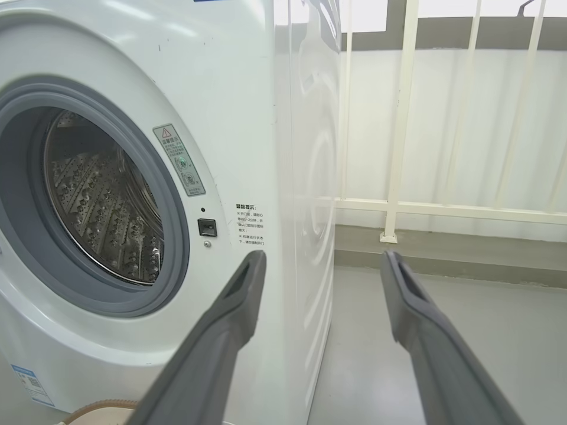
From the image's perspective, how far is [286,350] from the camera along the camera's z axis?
378 millimetres

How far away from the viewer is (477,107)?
3.627 ft

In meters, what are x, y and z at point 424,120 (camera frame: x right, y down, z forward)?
(0.599, -0.393, 1.196)

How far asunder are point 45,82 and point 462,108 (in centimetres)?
126.4

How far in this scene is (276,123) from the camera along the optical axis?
28.9 centimetres

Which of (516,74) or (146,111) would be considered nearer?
(146,111)

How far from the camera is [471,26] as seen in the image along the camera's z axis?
40.25 inches

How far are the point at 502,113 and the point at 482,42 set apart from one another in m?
0.278

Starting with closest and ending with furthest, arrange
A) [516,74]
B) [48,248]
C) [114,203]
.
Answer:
[48,248] → [114,203] → [516,74]

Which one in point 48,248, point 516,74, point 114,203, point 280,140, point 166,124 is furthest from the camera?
point 516,74

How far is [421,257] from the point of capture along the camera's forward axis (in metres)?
1.119

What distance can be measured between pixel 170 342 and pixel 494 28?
1399 mm

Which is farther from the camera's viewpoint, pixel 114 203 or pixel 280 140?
pixel 114 203

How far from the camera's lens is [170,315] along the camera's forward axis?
44.2cm

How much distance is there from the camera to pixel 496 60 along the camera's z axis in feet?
3.427

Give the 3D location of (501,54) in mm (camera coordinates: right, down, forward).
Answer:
(822, -604, 1033)

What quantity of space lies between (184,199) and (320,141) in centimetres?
22.6

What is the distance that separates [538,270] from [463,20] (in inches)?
38.42

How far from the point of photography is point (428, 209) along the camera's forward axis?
1.187 meters

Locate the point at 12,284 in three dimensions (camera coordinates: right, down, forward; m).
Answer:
(-0.473, 0.127, 0.528)

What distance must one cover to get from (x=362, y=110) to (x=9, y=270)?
1.202m

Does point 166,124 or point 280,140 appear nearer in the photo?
point 280,140

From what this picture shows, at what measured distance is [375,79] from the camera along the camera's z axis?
1.186 meters
